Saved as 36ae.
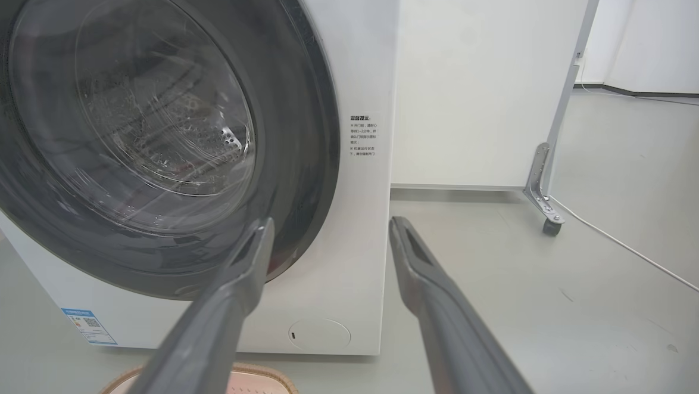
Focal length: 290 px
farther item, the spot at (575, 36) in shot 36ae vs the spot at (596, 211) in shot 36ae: spot at (596, 211) in shot 36ae
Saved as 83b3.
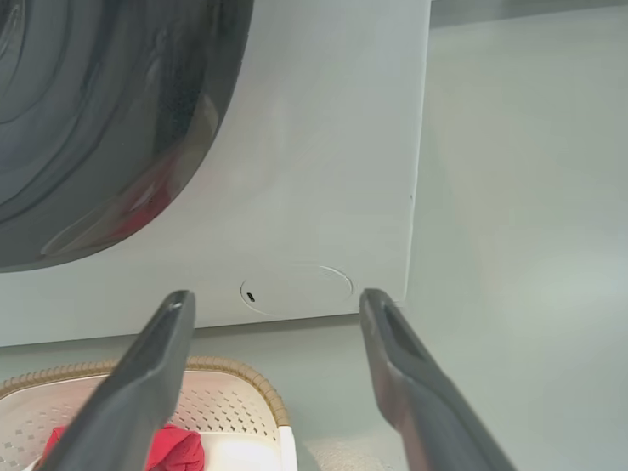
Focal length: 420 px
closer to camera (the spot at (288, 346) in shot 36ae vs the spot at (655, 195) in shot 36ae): spot at (288, 346) in shot 36ae
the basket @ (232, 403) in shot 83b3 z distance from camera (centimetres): 34.5
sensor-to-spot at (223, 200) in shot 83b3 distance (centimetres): 31.9
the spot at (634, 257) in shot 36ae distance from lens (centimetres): 81.3
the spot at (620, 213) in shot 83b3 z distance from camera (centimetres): 54.2
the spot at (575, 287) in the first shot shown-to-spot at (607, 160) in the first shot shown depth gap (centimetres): 69.8
